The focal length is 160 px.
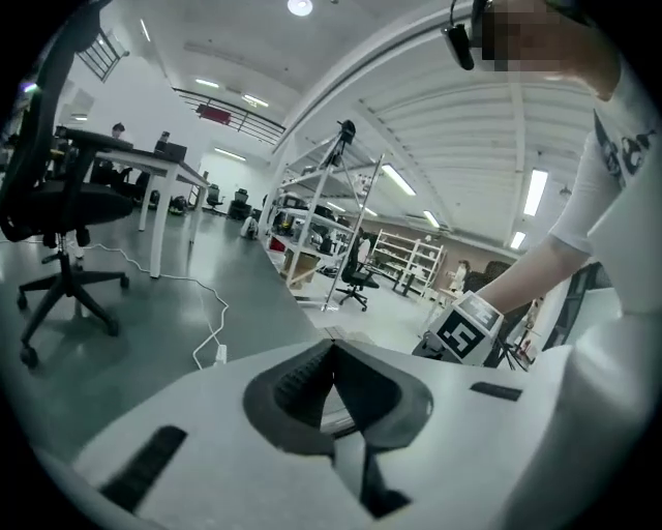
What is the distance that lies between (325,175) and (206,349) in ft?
4.89

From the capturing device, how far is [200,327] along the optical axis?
575 millimetres

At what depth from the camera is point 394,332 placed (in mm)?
1945

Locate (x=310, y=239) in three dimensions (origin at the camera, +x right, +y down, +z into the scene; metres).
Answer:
(-0.230, -0.284, 1.776)

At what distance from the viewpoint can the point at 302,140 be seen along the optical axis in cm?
286.9

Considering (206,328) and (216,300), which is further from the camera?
(216,300)

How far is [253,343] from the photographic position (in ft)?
2.12

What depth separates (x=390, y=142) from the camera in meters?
2.16

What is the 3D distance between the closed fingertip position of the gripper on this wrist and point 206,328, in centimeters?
80.5

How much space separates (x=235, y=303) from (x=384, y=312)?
2.36m

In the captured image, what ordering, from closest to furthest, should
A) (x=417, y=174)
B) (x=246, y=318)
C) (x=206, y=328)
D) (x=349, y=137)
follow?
(x=206, y=328) < (x=246, y=318) < (x=349, y=137) < (x=417, y=174)

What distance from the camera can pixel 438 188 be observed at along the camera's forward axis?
3.20 meters

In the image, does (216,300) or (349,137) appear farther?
(349,137)

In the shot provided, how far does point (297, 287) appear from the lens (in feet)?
5.70

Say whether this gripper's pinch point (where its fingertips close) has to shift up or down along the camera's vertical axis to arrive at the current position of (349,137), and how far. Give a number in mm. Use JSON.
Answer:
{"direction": "up", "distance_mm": 1223}

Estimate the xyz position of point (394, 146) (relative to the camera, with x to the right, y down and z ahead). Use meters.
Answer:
(1.114, -2.060, 2.237)

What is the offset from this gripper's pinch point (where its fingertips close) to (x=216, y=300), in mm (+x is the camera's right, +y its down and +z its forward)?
(-697, 168, 700)

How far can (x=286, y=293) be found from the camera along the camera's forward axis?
127.8cm

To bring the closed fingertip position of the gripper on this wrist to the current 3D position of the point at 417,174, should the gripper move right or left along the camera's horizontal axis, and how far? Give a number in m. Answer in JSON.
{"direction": "right", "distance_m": 1.817}

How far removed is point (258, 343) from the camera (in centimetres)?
65.9

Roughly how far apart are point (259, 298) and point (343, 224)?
1146mm

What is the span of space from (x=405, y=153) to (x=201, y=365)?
3.71 meters

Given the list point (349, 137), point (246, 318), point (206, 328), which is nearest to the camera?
point (206, 328)

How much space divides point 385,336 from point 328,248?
128.1cm

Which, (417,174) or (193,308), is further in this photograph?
(417,174)

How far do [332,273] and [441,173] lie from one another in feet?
10.62

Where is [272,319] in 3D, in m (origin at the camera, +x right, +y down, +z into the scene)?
(-0.350, 0.333, 0.880)
